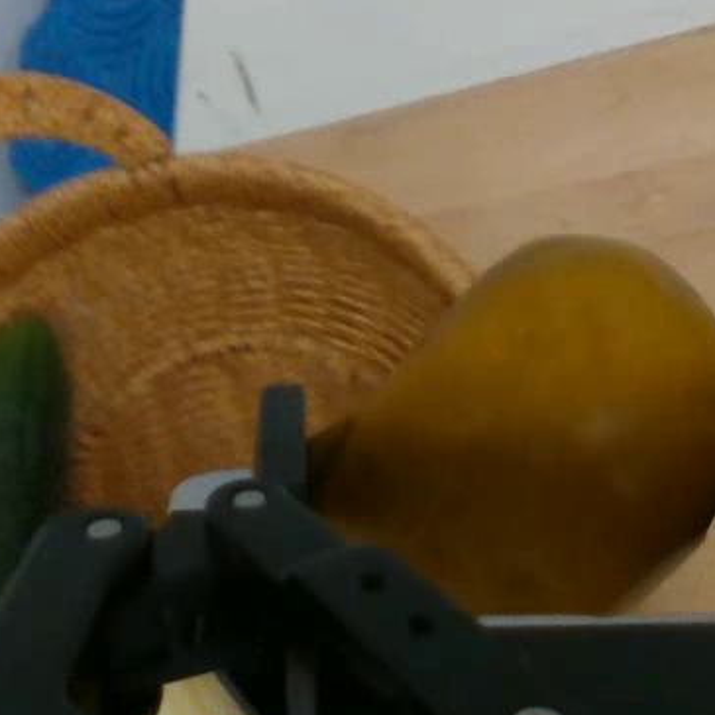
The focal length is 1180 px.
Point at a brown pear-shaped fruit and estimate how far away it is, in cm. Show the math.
Location: (547, 448)
Opposite edges: (439, 329), (661, 562)
Apparent size = √((661 − 439)² + (562 − 329)²) = 322 px
Physical size ≈ 4.7 cm
Distance from the camera = focal length × physical size ÷ apparent size = 1180 × 4.7 ÷ 322 = 17.2 cm
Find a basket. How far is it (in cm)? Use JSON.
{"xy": [199, 281], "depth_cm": 42.5}
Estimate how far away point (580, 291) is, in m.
0.17
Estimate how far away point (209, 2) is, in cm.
50.6
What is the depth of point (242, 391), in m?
0.42
